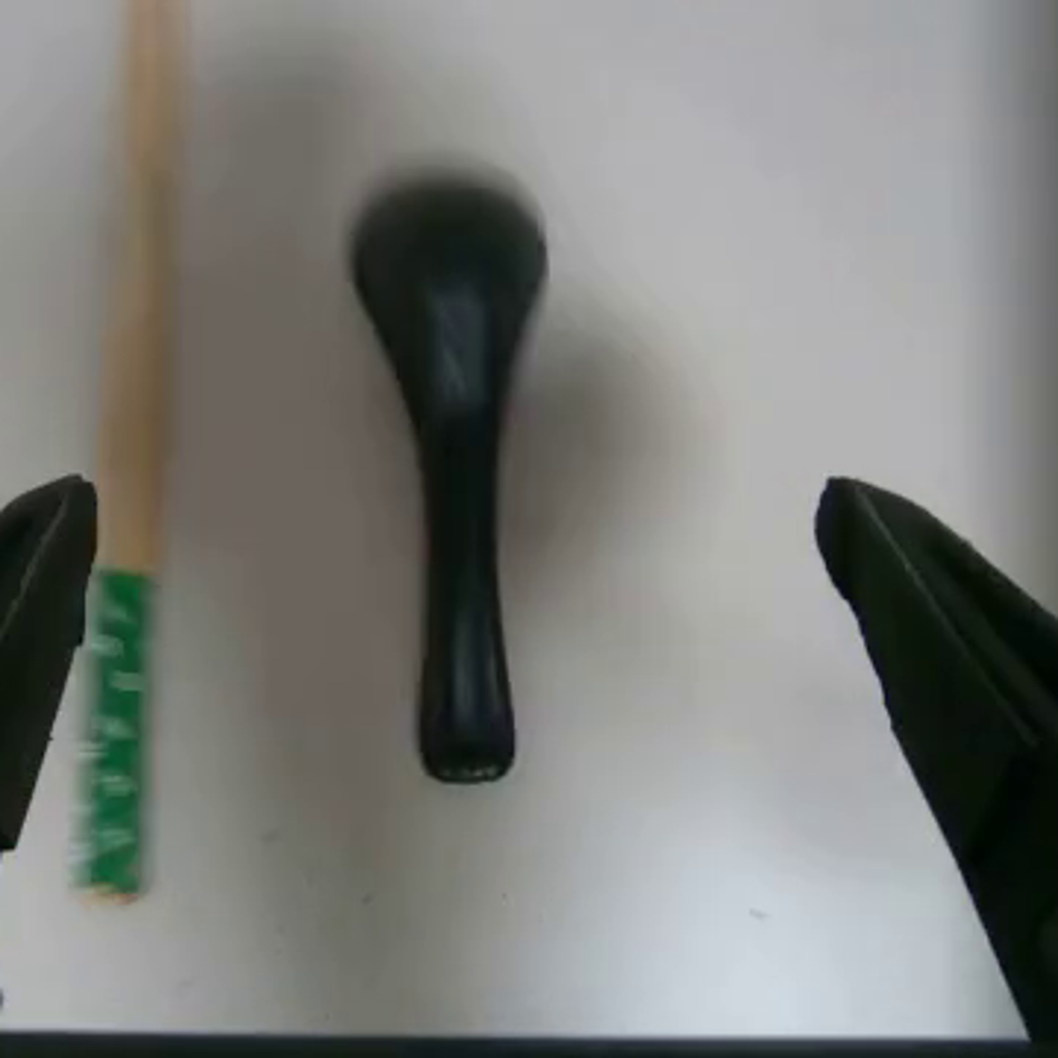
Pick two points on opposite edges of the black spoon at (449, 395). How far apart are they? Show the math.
Real span ≈ 14.3 cm
Opposite edges: (449, 180), (449, 780)
Span in the image = 780 - 180 = 600 px
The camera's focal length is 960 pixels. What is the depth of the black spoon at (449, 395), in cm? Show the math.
Distance = focal length × real span / span in the image = 960 × 14.3 / 600 = 22.9 cm
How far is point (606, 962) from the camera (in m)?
0.222
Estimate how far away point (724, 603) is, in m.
0.229
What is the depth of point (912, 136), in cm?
23.4
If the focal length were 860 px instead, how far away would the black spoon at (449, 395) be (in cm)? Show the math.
Distance = focal length × real span / span in the image = 860 × 14.3 / 600 = 20.5 cm
